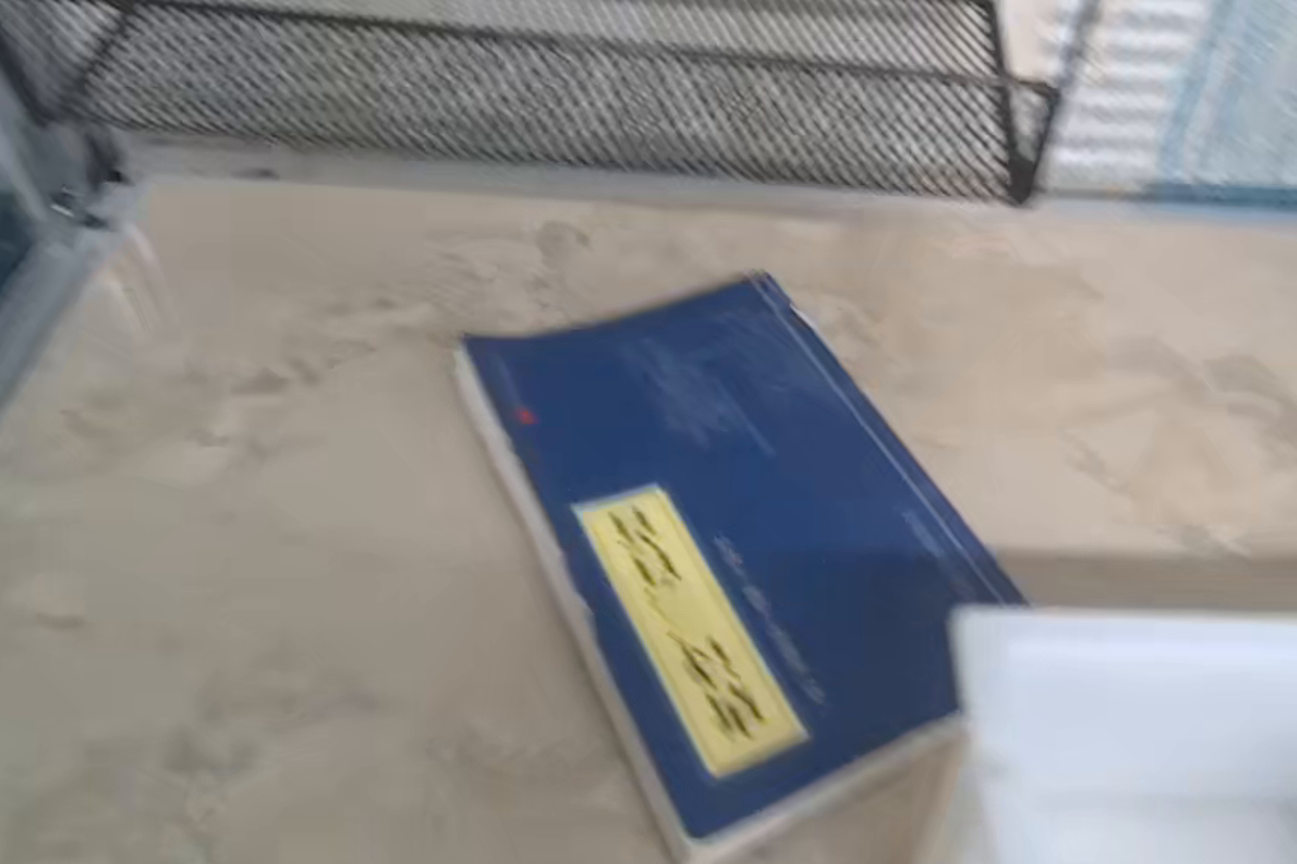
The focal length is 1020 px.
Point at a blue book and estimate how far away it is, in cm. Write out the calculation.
Location: (743, 529)
Edge pixels: (563, 616), (911, 456)
Size in the image = sqrt((911 - 563)**2 + (616 - 456)**2) = 383 px
Real size ~ 12.2 cm
Distance from the camera = focal length * real size / size in the image = 1020 * 12.2 / 383 = 32.5 cm
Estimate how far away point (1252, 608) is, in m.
0.323
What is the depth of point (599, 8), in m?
0.430
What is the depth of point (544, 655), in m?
0.302
